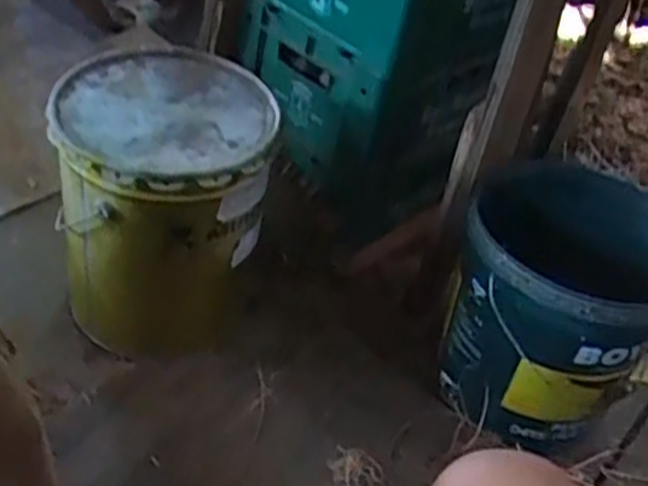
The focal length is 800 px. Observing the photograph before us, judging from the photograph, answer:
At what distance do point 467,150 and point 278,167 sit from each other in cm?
31.7

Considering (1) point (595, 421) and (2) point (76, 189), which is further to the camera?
(1) point (595, 421)

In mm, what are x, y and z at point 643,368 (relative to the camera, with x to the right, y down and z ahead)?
(497, 195, 1268)

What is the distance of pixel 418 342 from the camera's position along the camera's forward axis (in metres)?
1.226

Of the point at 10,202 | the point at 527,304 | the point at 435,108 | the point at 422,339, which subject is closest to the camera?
the point at 527,304

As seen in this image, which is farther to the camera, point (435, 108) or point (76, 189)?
point (435, 108)

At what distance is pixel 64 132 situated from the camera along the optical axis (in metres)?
0.964

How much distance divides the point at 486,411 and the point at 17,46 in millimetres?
1269

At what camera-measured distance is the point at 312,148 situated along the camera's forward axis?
129.0cm

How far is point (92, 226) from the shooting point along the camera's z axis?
3.344 feet

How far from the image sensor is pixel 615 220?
1234 mm

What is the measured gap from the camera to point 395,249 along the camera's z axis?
1288 mm

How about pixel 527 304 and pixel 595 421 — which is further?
pixel 595 421

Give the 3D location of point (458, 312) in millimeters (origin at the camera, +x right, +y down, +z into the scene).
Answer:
(187, 96, 1124)

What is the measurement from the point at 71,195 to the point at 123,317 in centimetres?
19.3

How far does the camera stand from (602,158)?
2.086 metres

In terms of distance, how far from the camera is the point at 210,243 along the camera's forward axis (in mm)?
1015

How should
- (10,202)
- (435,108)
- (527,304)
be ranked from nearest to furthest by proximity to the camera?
1. (527,304)
2. (435,108)
3. (10,202)

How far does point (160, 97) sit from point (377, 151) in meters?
0.370

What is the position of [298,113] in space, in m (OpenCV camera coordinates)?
(-0.041, -0.203, 1.256)

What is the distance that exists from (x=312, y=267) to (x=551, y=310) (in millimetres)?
494

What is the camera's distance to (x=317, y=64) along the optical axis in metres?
1.164

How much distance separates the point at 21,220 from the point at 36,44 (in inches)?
23.85
